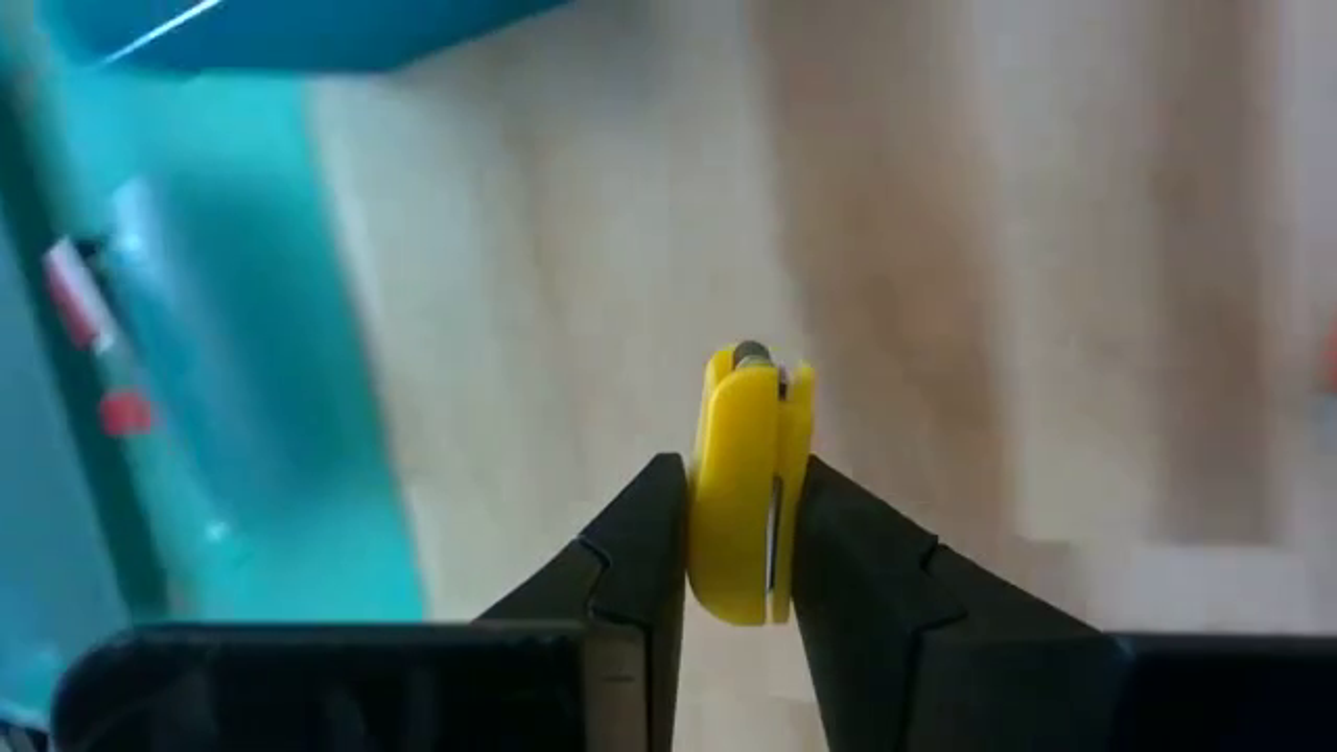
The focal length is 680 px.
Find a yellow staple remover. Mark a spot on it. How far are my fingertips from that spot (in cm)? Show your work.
Where the fingertips would meet: at (735, 500), depth ≈ 11.0 cm
Yellow staple remover: at (740, 512), depth ≈ 9.1 cm
Ahead = object depth − fingertip depth = 9.1 − 11.0 = -1.9 cm
Right of the fingertips ≈ -0.1 cm
Down from the fingertips ≈ -0.1 cm
Total distance = √(ahead² + right² + down²) = √((-1.9)² + (-0.1)² + (-0.1)²) = 1.9 cm
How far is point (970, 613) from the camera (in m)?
0.06
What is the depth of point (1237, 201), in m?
0.12
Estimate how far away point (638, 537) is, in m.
0.08
